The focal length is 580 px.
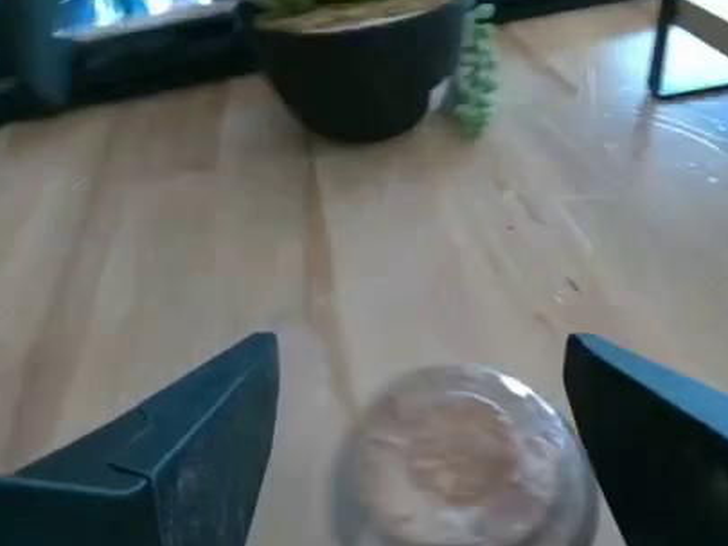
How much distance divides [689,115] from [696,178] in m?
0.050

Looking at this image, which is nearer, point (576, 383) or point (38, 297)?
point (576, 383)

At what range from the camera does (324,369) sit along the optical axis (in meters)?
0.171

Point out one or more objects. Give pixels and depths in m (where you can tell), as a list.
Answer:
- worktop (146, 273): 0.219 m
- clear-lidded jar (459, 473)

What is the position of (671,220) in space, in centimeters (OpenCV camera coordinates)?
(10.6, -1.8, 19.8)

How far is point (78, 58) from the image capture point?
1.172 feet

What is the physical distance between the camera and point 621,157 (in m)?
0.231

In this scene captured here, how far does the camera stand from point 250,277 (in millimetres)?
208

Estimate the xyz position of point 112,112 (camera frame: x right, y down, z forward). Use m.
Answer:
(-0.152, -0.097, 0.350)

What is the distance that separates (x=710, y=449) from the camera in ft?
0.222

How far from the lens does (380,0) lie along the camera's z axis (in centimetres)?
22.7

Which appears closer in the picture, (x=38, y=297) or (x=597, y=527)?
(x=597, y=527)

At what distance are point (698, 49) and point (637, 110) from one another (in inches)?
2.72

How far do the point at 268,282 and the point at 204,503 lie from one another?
0.442ft

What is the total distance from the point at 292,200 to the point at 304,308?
6.7 centimetres

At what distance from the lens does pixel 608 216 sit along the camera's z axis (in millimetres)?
204

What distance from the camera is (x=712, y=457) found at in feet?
0.221

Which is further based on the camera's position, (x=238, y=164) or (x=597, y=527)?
(x=238, y=164)
